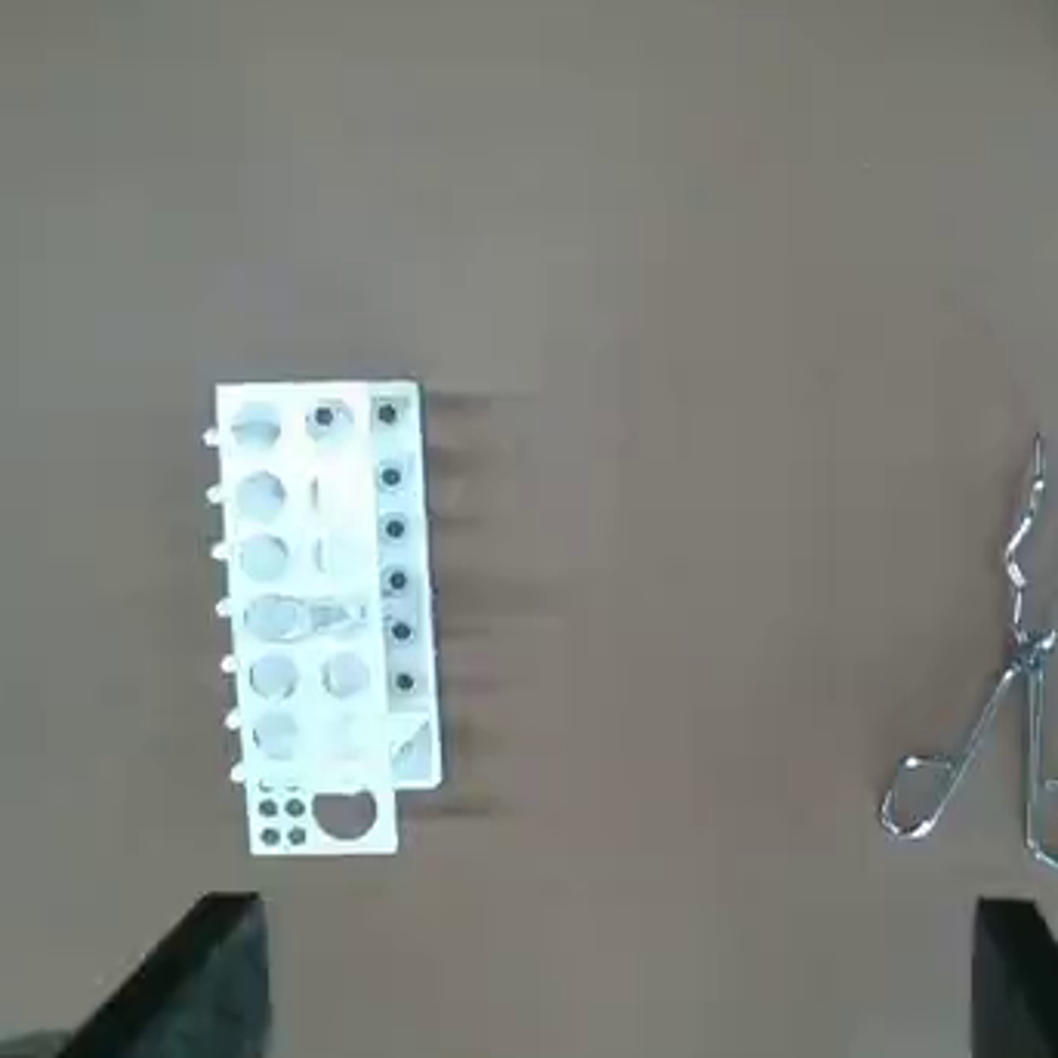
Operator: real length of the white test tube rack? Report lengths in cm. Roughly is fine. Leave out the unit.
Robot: 22
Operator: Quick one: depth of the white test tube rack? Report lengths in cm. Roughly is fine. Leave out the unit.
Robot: 56
